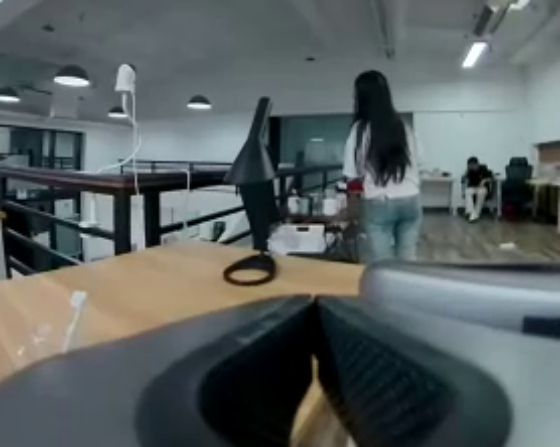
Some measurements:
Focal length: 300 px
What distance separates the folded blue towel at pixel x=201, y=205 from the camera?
This photo doesn't show any folded blue towel.
Estimate how far from the lens the surface at x=204, y=119 is.
~5.67 m.
Which one is more distant from the lens: the surface at x=508, y=1 or the surface at x=160, y=147?
The surface at x=160, y=147.
Give a pixel on a white toothbrush, and its distance along the optical axis in m.
x=71, y=331, 0.37 m
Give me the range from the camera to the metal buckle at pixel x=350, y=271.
This photo doesn't show any metal buckle.
